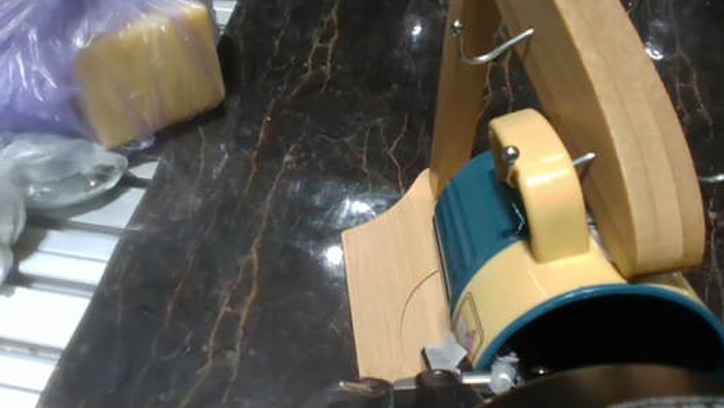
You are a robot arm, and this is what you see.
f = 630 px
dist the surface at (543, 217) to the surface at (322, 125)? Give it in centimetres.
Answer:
31.4 centimetres
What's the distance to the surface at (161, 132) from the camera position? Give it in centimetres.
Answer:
Estimated at 47.5 centimetres.
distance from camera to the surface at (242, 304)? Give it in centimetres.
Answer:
The camera is 38.3 centimetres from the surface at (242, 304).
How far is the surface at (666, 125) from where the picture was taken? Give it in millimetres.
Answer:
Depth: 174 millimetres.
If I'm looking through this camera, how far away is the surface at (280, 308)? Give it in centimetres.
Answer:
The camera is 38.1 centimetres from the surface at (280, 308).
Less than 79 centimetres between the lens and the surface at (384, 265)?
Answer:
Yes
